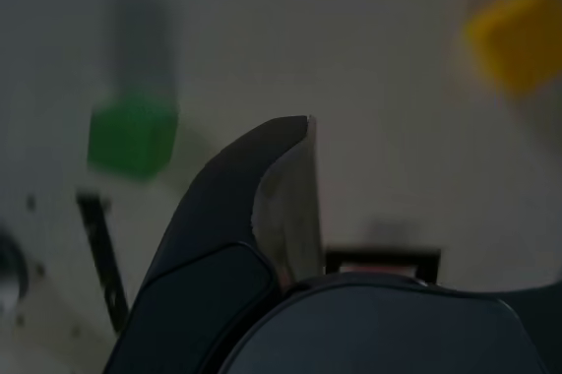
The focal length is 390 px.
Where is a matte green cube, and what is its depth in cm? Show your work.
Location: (132, 131)
Endpoints: (91, 127), (173, 145)
Apparent size = √((173 - 91)² + (145 - 127)²) = 84 px
True size ≈ 5.3 cm
Distance = focal length × true size / apparent size = 390 × 5.3 / 84 = 24.6 cm
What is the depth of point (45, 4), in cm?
24.8
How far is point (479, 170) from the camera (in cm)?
27.2
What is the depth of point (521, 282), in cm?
30.5
